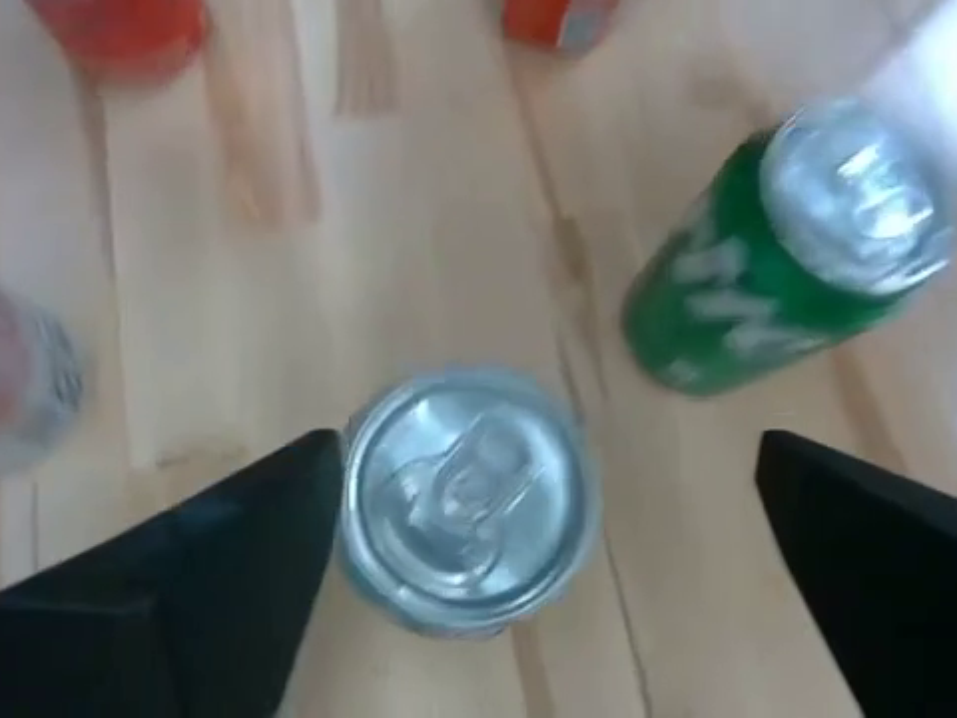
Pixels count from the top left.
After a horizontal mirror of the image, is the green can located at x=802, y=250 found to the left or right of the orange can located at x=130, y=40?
Left.
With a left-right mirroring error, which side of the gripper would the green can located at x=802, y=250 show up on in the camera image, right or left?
Left.
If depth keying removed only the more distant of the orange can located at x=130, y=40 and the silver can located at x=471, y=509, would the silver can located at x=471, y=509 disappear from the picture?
No.
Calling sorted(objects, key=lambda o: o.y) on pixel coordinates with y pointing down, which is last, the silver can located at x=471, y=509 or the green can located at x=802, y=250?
The silver can.
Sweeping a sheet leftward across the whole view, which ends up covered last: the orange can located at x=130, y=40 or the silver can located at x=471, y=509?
The orange can.
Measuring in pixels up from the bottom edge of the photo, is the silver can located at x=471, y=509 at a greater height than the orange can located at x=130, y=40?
No.
